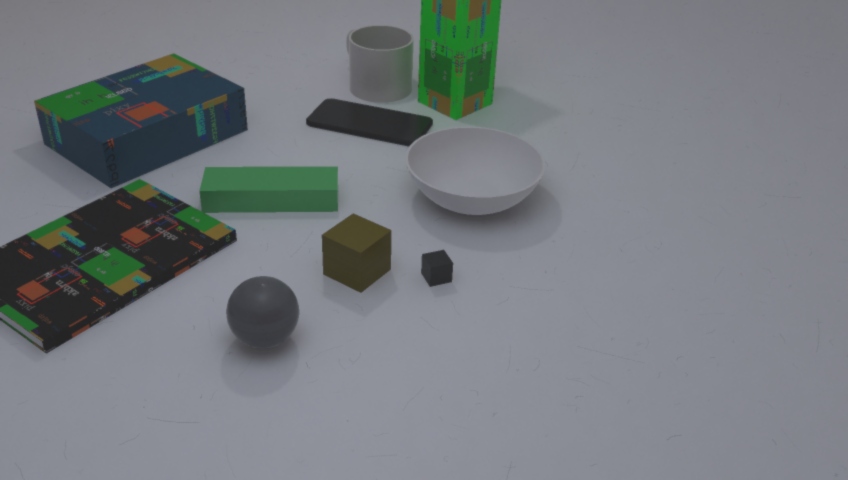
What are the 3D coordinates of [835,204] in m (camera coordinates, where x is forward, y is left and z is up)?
(1.096, -0.493, 0.043)

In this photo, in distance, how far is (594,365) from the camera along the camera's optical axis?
0.85m

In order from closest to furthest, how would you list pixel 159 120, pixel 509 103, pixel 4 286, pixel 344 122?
pixel 4 286
pixel 159 120
pixel 344 122
pixel 509 103

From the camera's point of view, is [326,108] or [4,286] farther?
[326,108]

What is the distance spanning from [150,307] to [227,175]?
21.0 cm

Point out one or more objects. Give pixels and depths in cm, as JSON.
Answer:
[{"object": "block", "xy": [269, 189], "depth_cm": 102.4}, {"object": "mug", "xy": [380, 66], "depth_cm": 124.2}]

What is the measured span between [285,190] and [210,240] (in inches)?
4.23

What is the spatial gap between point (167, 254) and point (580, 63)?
29.25 inches

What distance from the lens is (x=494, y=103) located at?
50.55 inches

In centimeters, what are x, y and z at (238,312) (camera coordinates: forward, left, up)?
(81.5, 16.5, -6.5)

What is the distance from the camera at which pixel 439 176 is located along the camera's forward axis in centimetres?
109.9

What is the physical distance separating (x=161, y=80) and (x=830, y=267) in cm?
82.9

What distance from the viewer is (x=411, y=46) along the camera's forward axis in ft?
4.12

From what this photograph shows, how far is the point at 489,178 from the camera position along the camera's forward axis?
1107 millimetres

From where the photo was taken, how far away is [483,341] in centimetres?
87.1

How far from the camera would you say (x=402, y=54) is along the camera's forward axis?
124.5 cm

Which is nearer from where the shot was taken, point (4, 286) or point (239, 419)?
point (239, 419)

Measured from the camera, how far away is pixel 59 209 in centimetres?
103.0
